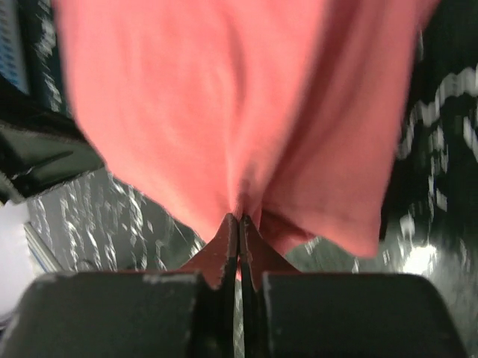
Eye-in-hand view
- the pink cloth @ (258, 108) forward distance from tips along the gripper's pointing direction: 45 millimetres
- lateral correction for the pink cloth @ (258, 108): Right
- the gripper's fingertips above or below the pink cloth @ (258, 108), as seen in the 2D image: Below
